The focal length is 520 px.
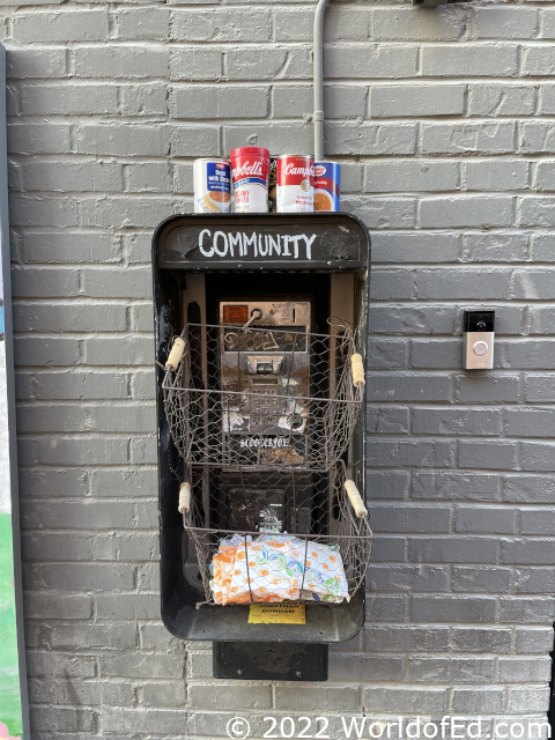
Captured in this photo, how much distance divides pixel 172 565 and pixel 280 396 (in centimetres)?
59

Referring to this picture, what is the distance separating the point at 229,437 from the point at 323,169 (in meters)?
0.77

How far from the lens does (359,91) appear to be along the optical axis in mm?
1613

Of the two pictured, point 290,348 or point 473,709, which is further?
point 473,709

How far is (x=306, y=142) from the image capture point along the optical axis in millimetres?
1626

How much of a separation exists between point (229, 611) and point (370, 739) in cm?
78

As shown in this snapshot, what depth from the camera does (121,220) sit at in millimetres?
1663

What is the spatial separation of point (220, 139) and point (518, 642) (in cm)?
191

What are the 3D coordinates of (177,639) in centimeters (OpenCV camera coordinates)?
(-34, 91, 177)

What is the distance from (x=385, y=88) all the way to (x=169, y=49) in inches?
26.7

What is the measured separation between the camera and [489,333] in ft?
5.38

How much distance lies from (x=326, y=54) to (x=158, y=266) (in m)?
0.89

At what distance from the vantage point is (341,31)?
5.23ft

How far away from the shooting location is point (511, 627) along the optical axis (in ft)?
5.73

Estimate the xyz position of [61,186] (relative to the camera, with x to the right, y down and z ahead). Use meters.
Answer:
(-0.69, -0.58, 1.66)

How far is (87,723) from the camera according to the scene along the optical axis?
1803 millimetres

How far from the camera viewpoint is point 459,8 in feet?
5.22

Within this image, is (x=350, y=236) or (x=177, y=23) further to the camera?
(x=177, y=23)

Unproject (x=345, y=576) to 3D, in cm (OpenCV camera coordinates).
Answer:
(18, 56, 142)

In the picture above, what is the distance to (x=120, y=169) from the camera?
64.9 inches

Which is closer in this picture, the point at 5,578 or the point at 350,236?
the point at 350,236
